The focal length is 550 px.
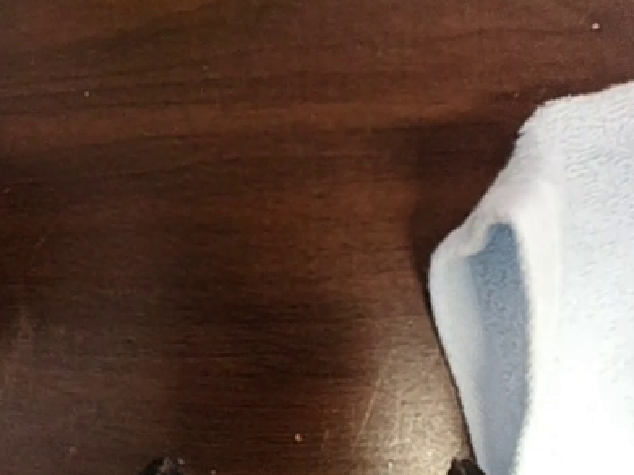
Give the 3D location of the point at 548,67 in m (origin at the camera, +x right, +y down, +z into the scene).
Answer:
(0.064, -0.046, 0.136)

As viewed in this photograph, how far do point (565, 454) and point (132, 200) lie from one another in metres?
0.132

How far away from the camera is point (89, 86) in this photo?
0.411 feet

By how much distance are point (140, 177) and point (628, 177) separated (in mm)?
129

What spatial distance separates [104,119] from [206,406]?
2.97 inches

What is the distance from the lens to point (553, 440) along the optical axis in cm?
13.0

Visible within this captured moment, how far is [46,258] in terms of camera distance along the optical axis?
125mm

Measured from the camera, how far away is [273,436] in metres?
0.131

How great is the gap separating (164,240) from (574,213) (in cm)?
10.4

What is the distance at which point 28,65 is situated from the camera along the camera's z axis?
0.405ft

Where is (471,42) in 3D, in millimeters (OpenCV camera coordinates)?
(41, -51, 134)

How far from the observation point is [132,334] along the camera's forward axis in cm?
12.7

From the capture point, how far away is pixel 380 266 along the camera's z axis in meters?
0.132

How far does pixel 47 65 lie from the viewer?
0.124 meters

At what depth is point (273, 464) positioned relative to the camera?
13.1 cm

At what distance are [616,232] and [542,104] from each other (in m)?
0.041

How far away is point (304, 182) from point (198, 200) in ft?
0.084

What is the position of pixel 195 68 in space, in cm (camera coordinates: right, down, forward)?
(-3.0, -4.1, 12.8)
